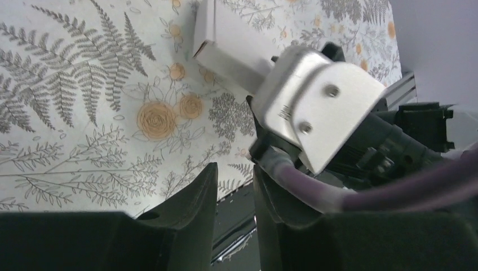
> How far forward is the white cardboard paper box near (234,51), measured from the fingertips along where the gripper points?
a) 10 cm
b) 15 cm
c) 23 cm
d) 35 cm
b) 15 cm
